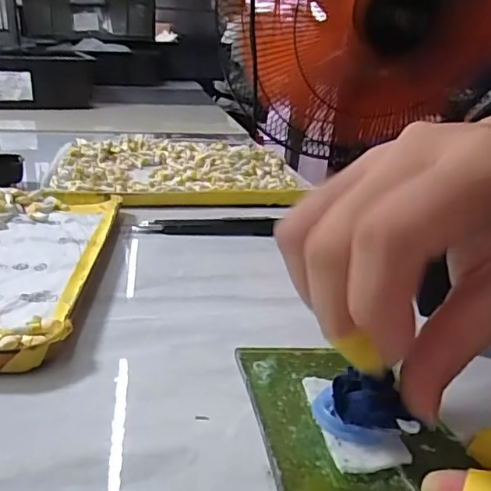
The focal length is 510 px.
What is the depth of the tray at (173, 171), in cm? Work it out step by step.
Opposite edges: (47, 176), (299, 178)
Actual span ≈ 26.3 cm
Apparent span = √((299 − 47)² + (178 − 176)²) = 252 px
Depth = focal length × actual span / apparent span = 510 × 26.3 / 252 = 53.2 cm
